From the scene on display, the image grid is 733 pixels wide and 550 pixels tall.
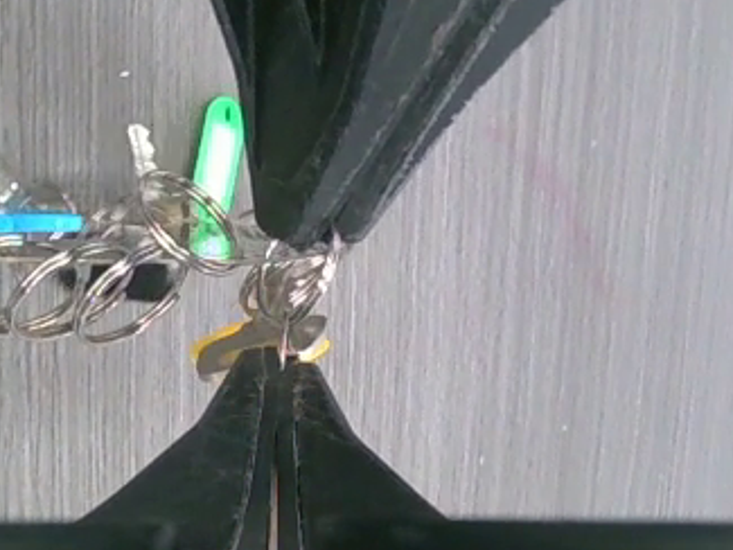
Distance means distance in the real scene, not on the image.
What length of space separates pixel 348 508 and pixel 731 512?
60.6 centimetres

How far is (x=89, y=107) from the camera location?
300 mm

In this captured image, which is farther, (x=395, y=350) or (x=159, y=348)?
(x=395, y=350)

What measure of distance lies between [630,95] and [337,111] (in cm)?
38.9

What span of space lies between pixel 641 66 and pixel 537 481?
0.23 metres

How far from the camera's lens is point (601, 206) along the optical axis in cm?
48.0

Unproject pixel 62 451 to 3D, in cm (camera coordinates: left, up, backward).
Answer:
(11.1, -6.5, -31.4)

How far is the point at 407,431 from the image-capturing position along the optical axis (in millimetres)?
419

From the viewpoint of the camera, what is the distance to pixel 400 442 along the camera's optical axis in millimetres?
418

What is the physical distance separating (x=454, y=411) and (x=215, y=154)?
184mm

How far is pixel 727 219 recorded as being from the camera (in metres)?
0.56

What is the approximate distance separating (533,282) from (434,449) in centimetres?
9.9

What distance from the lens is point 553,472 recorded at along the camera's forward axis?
0.49m

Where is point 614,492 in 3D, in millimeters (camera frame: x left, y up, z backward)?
(-143, -127, -529)

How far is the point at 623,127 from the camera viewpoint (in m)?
0.48

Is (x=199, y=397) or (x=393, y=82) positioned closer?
(x=393, y=82)

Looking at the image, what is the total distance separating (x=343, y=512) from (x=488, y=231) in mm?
356

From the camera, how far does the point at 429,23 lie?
0.368ft

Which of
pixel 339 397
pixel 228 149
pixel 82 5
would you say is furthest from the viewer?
pixel 339 397

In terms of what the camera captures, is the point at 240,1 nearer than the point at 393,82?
No

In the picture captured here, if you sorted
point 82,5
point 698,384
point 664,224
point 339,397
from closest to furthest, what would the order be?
point 82,5 < point 339,397 < point 664,224 < point 698,384

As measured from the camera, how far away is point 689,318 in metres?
0.55

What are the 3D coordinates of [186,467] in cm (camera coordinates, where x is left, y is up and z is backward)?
(1.9, -2.0, -9.2)
